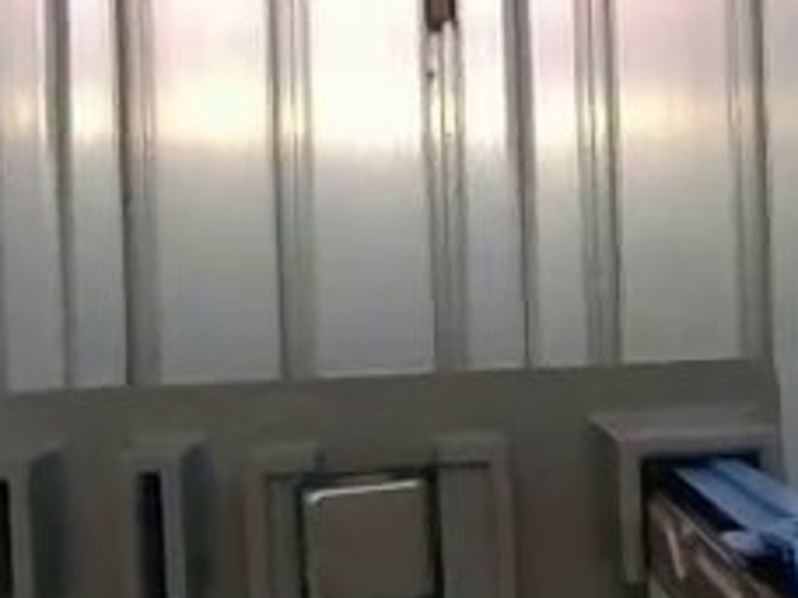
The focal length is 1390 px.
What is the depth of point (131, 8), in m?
0.366
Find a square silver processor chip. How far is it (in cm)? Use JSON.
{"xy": [365, 543], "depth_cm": 34.2}
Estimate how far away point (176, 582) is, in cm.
32.8
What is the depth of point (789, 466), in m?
0.363
